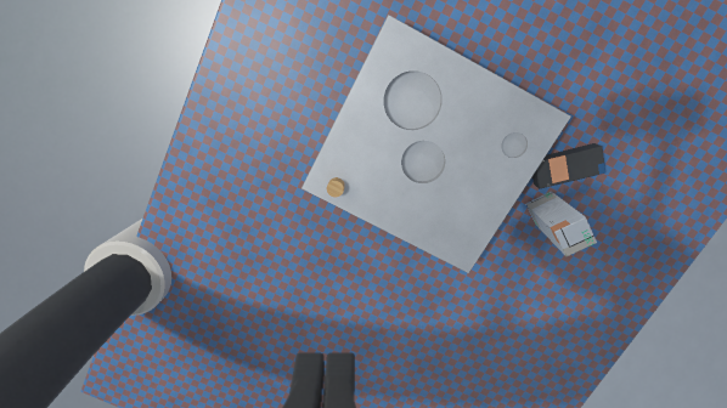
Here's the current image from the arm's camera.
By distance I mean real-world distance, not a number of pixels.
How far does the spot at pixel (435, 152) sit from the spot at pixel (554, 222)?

Roughly 0.12 m.

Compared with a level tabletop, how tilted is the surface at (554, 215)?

Roughly 90°.

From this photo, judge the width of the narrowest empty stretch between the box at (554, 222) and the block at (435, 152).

Roughly 0.03 m.

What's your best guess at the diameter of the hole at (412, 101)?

Roughly 0.05 m.

